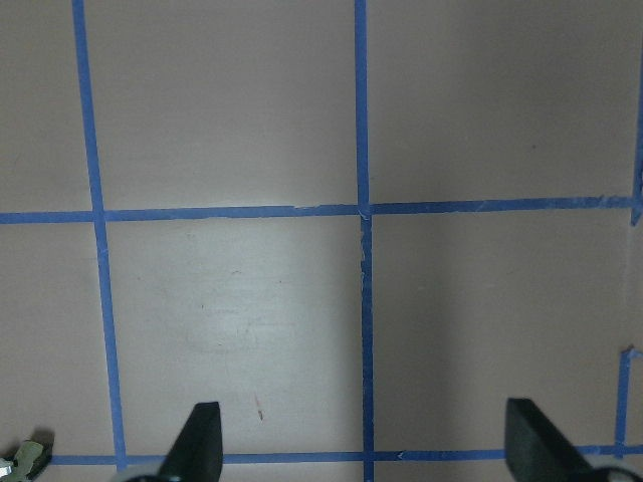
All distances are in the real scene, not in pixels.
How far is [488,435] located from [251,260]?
0.927ft

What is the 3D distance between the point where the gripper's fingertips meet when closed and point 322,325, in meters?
0.275

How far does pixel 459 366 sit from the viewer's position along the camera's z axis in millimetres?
438

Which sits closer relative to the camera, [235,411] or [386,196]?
[386,196]

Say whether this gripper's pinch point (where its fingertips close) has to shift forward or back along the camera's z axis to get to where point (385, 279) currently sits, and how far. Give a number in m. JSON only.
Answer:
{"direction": "forward", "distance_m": 0.266}

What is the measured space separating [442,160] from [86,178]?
31.8cm

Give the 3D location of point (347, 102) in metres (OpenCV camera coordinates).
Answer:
(0.018, -0.120, 0.405)

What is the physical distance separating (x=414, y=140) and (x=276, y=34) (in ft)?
0.489

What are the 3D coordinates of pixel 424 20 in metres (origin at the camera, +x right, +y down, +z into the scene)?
(0.083, -0.186, 0.393)

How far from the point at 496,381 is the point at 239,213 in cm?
28.7

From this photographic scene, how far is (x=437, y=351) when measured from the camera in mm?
436

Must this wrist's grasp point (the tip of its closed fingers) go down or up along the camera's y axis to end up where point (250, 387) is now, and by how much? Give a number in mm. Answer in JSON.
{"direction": "down", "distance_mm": 82}

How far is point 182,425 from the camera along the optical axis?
45.1 centimetres

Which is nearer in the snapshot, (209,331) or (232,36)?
(232,36)

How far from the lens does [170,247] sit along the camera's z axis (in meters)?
0.425

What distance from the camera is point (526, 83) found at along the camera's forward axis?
1.309ft

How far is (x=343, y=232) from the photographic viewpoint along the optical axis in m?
0.421

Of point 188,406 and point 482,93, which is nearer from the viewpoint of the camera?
point 482,93

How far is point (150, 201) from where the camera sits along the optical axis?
16.52 inches

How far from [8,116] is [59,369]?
237mm

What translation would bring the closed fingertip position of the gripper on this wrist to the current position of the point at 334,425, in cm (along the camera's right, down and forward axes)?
(-0.4, 12.0, 28.8)

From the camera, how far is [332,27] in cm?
39.6

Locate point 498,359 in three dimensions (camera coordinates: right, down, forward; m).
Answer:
(0.162, 0.113, 0.436)

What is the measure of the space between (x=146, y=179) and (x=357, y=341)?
0.798ft

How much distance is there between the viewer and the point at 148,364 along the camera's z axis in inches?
17.41
